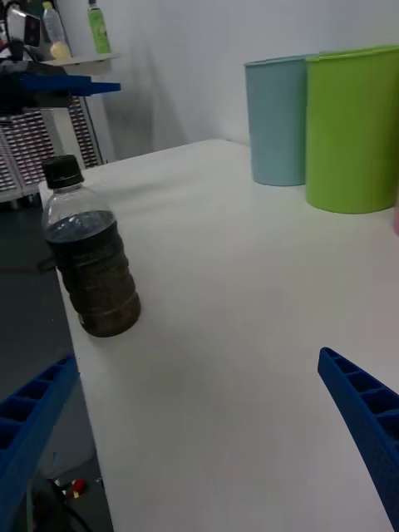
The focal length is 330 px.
Operator: need width of the dark round cap
Roughly is fine.
Robot: 28mm.
Operator: What's the z-distance of the dark round cap from the camera?
A. 477mm
B. 274mm
C. 1448mm
D. 831mm
Robot: B
